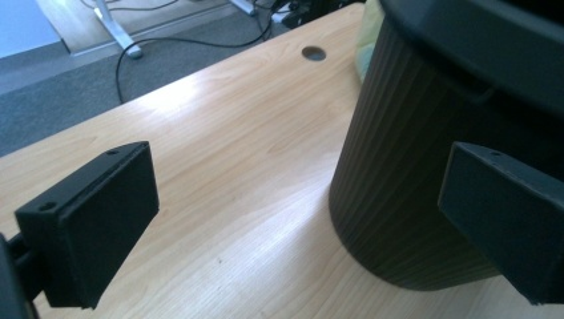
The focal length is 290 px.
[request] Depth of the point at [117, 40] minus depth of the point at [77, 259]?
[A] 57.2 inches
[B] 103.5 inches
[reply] A
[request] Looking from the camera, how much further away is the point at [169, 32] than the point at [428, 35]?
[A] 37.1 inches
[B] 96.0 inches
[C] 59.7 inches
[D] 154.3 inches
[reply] C
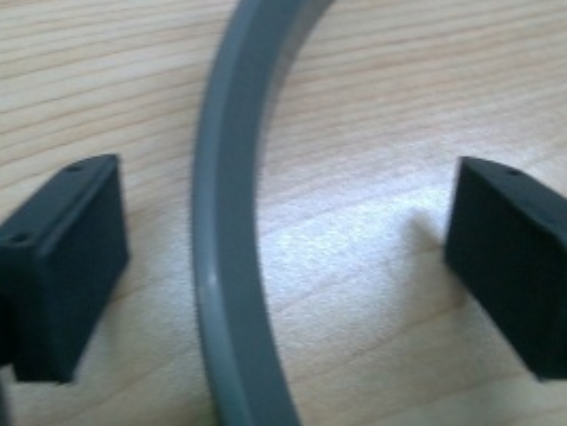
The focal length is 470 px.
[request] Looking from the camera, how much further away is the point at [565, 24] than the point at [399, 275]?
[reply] 1.1 inches
